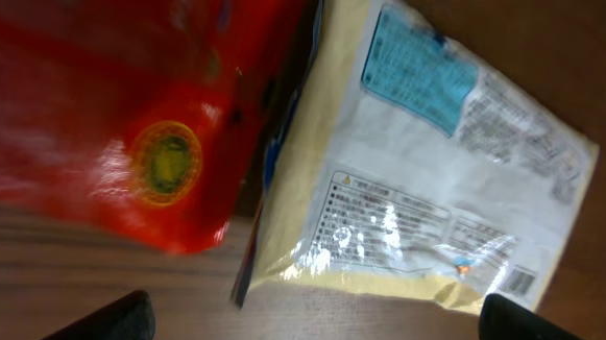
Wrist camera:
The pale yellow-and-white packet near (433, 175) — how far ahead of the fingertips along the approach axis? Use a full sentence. For the fingertips to be even with the pale yellow-and-white packet near (433, 175), the arm must advance 2.7 inches.
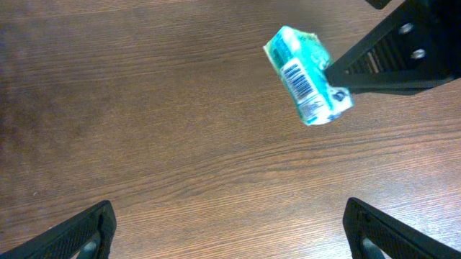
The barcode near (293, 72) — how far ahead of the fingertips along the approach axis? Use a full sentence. For the fingertips to be even with the barcode near (293, 72), the arm must advance 4.9 inches.
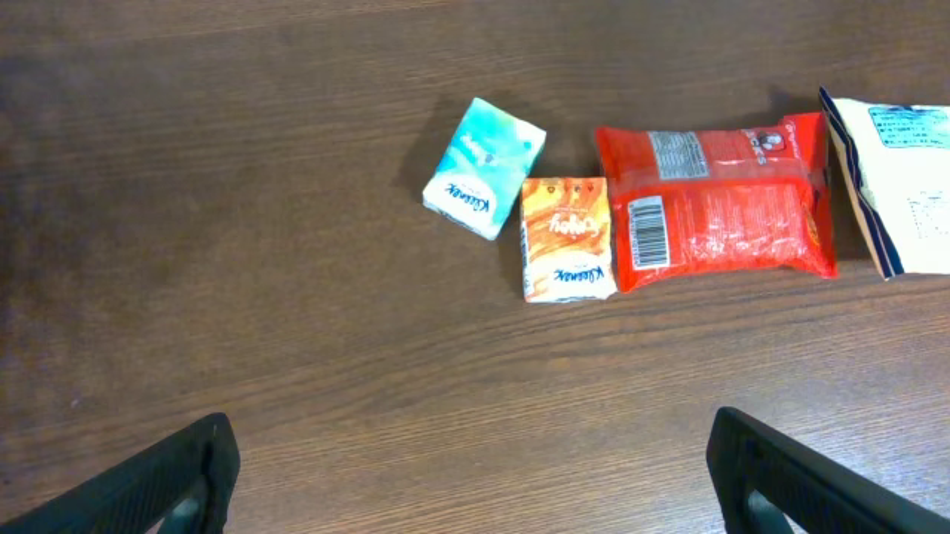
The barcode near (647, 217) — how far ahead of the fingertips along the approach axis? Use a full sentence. For the fingertips to be even with the barcode near (647, 217), the arm must advance 8.1 inches.
